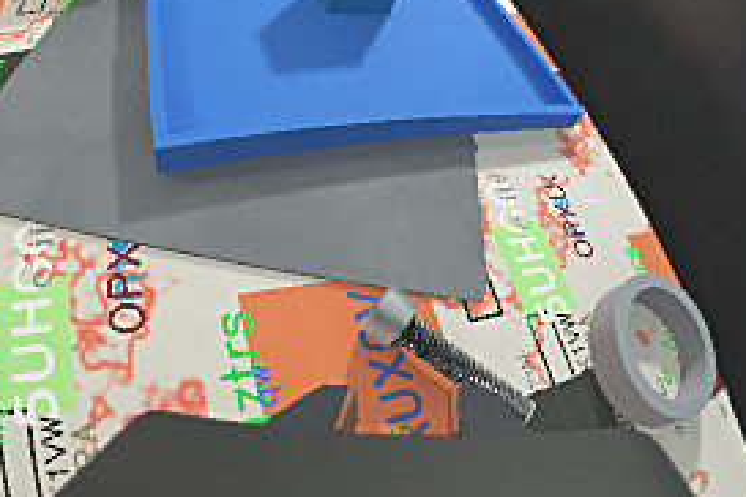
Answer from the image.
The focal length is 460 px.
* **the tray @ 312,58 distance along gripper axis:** 18.4 cm
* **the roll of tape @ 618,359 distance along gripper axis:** 10.7 cm
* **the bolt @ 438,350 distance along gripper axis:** 7.6 cm
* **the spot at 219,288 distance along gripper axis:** 7.1 cm
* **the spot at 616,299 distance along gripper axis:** 13.2 cm
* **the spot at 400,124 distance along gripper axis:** 15.8 cm
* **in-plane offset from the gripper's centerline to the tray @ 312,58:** 7.4 cm to the left, 13.3 cm up
